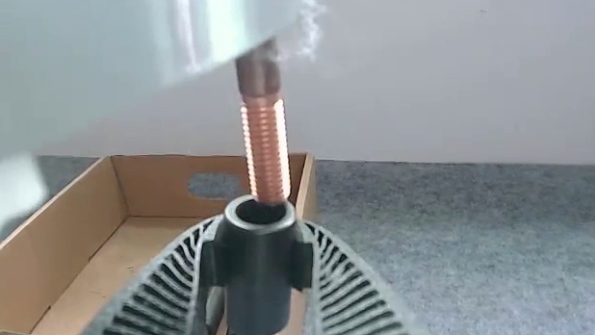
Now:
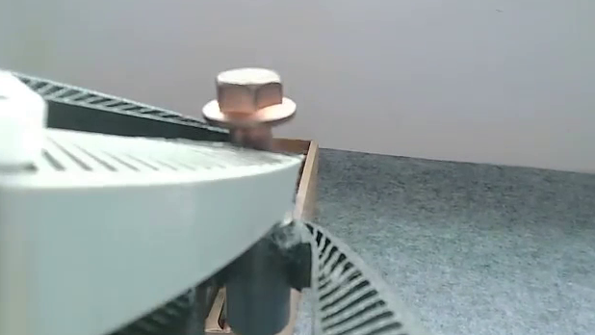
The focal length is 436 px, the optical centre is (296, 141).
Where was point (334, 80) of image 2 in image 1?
[327, 91]
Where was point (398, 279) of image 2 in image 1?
[402, 286]
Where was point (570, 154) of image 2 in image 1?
[568, 147]
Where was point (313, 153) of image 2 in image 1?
[310, 164]
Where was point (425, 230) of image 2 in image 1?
[427, 234]
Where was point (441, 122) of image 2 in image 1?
[436, 125]
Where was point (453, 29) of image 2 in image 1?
[440, 33]
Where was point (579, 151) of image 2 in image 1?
[576, 144]
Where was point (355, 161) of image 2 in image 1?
[354, 170]
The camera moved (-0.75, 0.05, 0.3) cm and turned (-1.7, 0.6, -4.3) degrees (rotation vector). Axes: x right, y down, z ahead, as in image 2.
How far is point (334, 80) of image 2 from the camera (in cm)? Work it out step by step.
Same point in image 1: (327, 91)
Lens distortion: small
Without the rotation = (327, 91) rotated by (1.7, -0.6, 4.3) degrees = (327, 80)
Shift in x = 327 − 334 = -7 px, too small to triangulate
Depth by eye ≈ 44.6 cm
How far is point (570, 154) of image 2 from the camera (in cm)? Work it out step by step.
Same point in image 1: (568, 147)
Lens distortion: small
Without the rotation = (568, 147) rotated by (1.7, -0.6, 4.3) degrees = (561, 154)
Shift in x = 561 − 570 = -9 px, too small to triangulate
Depth by eye ≈ 42.8 cm
